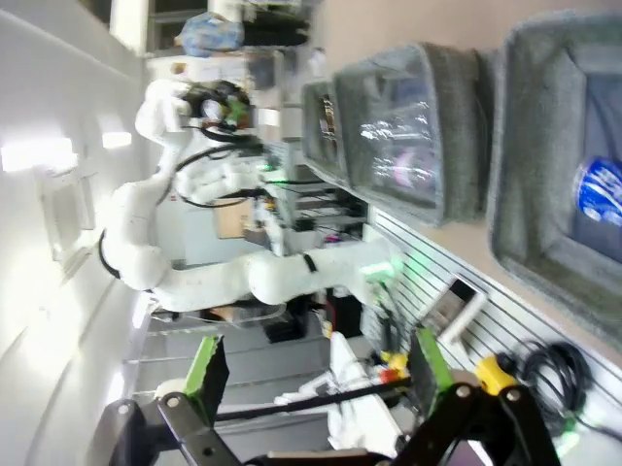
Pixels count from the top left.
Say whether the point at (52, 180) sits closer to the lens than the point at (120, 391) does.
yes

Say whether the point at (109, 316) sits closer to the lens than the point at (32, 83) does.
no

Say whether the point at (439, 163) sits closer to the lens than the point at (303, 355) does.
yes

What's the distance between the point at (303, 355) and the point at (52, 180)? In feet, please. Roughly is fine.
about 12 ft

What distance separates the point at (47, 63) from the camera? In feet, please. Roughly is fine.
about 6 ft

